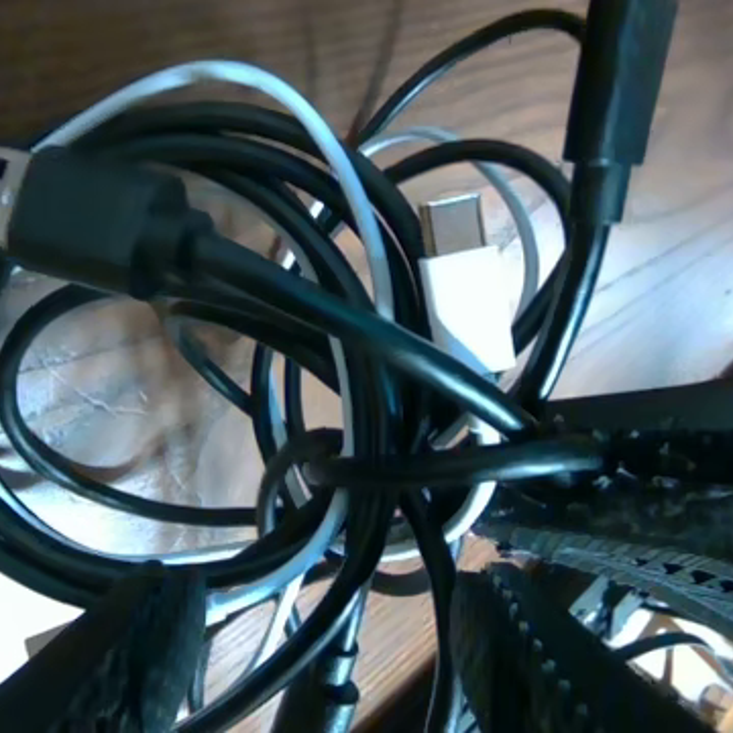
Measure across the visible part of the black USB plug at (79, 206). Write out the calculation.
Real size: about 1.7 cm
Edge pixels: (61, 278), (92, 160)
Apparent size = sqrt((92 - 61)^2 + (278 - 160)^2) = 122 px
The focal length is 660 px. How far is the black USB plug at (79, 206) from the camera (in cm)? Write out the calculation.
Depth = focal length * real size / apparent size = 660 * 1.7 / 122 = 9.2 cm
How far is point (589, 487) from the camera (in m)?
0.10
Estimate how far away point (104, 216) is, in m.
0.09
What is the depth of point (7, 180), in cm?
9.6
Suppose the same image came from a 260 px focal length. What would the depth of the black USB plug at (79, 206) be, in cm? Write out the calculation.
Depth = focal length * real size / apparent size = 260 * 1.7 / 122 = 3.6 cm
